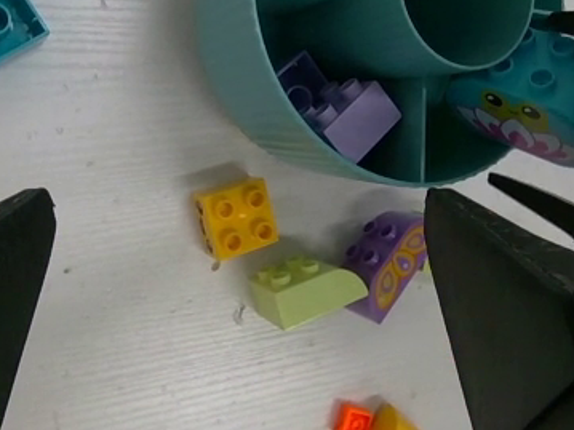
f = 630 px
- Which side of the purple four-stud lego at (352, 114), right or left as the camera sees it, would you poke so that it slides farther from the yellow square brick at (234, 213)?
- Left
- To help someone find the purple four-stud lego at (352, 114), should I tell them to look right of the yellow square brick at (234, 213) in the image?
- Yes
